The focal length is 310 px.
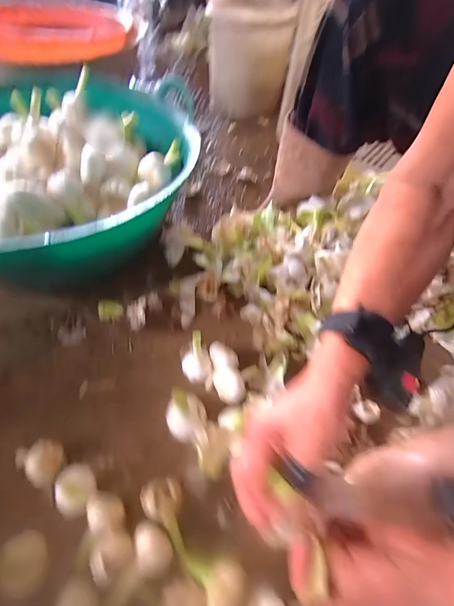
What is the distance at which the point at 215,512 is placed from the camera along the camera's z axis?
0.354 m

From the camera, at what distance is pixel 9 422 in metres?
0.401

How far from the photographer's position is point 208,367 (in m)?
0.440

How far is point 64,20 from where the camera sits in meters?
0.981

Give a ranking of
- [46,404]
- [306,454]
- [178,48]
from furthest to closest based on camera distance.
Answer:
[178,48] → [46,404] → [306,454]

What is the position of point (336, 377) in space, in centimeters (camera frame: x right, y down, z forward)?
(8.4, 5.8, 24.4)

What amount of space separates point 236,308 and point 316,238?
0.177 meters

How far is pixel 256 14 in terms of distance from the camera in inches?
30.00

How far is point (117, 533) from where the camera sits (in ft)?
1.031

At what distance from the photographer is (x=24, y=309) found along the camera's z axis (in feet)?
1.544

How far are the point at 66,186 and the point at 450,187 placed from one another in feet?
1.566

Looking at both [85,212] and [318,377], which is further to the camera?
[85,212]

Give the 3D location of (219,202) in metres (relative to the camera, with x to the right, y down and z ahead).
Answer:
(-0.020, -0.232, 0.721)

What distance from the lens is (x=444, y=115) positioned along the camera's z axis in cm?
22.6

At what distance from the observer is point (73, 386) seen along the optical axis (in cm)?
44.7

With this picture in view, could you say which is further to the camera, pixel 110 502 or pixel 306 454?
pixel 110 502

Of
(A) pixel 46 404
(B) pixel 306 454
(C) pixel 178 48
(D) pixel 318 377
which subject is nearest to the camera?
(B) pixel 306 454

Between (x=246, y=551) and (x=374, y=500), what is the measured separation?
0.498ft

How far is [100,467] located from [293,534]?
25.0 cm

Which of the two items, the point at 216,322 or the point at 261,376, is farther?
the point at 216,322

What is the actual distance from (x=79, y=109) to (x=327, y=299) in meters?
0.541

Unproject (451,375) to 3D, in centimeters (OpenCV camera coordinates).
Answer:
(33.8, 11.1, 48.8)

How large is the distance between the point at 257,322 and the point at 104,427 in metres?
0.276
